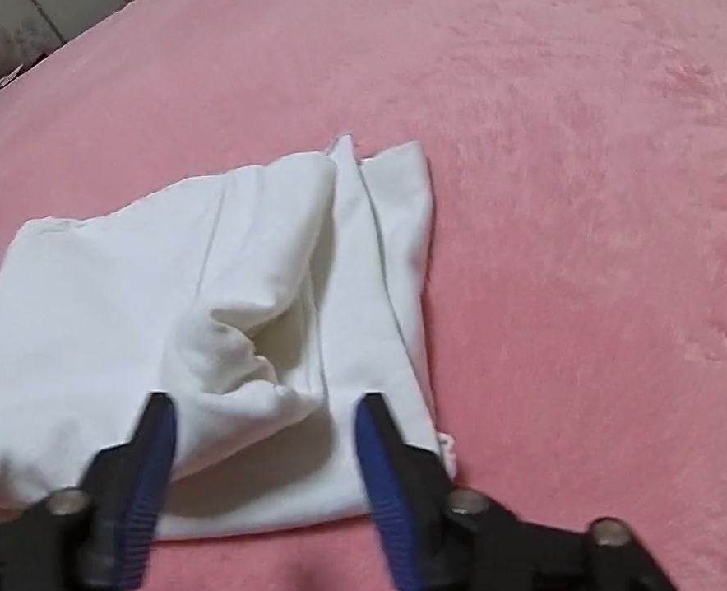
How far from the camera would you say the surface at (54, 104) is?
Answer: 73.5 cm.
Find the distance between the pink bedspread at (633, 201) and the camera.
Answer: 19.6 cm.
Has the surface at (203, 514) got more than 27 cm of space between it and the camera? True or false?
Answer: False.
Check which of the surface at (549, 217) and the surface at (201, 539) is farther from the camera.
Answer: The surface at (549, 217).
Compute the depth of the surface at (299, 78) in camera coordinates.
Answer: 36.9 cm.
